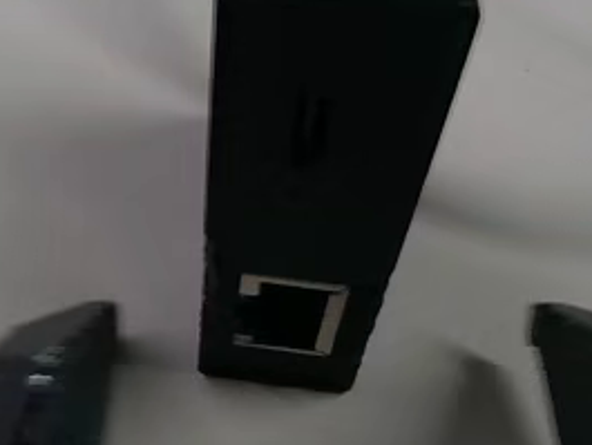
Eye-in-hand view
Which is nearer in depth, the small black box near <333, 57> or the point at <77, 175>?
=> small black box near <333, 57>
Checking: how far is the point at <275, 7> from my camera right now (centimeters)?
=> 6.5
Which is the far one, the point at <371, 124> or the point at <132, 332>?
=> point at <132, 332>
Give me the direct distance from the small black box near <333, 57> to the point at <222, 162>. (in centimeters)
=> 1.5
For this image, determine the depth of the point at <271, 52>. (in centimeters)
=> 6.8
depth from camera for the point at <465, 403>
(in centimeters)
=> 10.7
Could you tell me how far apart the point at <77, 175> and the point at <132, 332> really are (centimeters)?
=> 2.4
